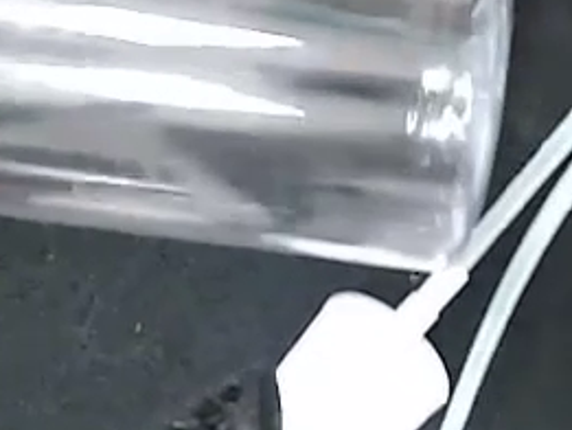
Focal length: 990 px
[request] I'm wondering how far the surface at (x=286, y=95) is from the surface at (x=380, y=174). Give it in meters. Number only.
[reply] 0.014
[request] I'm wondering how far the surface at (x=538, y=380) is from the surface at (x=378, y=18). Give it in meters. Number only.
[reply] 0.078
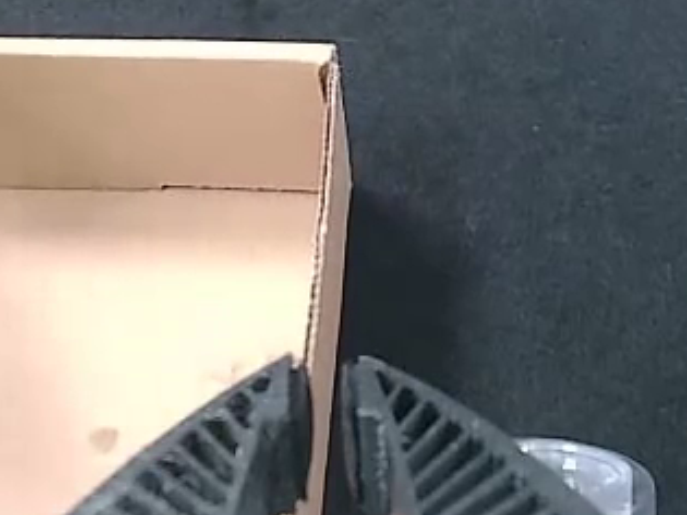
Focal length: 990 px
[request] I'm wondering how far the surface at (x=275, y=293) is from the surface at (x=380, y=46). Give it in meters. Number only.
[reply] 0.080
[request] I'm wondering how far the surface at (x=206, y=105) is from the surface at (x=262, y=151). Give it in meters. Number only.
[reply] 0.021
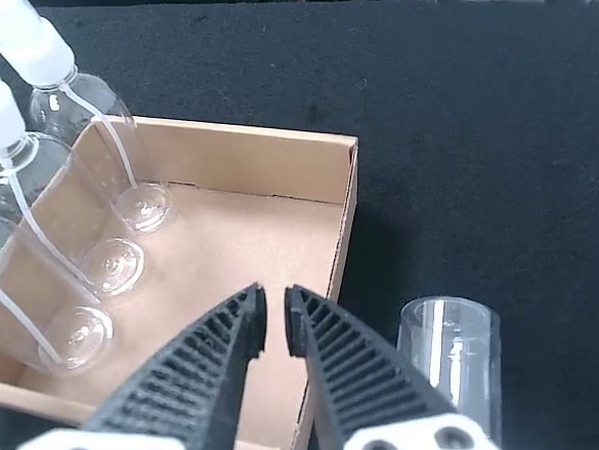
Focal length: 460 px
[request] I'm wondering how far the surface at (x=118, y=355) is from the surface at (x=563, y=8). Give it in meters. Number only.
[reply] 0.393
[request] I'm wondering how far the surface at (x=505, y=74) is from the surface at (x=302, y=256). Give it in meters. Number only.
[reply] 0.191
